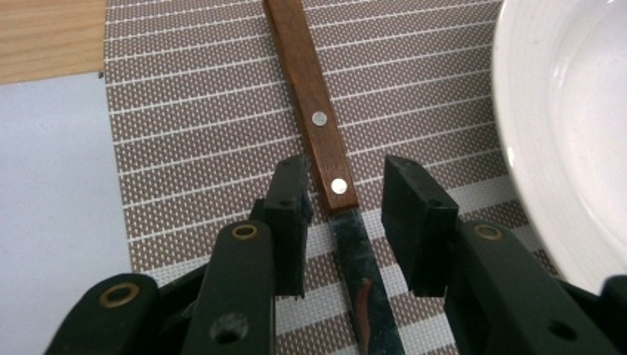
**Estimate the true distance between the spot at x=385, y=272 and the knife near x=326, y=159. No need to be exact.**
5 cm or so.

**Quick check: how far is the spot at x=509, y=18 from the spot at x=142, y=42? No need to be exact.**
Around 15 cm.

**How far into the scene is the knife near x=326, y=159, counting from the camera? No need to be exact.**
12 cm from the camera.

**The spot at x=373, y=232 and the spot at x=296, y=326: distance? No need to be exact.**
Roughly 5 cm in a straight line.

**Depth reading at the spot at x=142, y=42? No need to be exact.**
Approximately 14 cm.

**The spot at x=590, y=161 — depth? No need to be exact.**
14 cm.

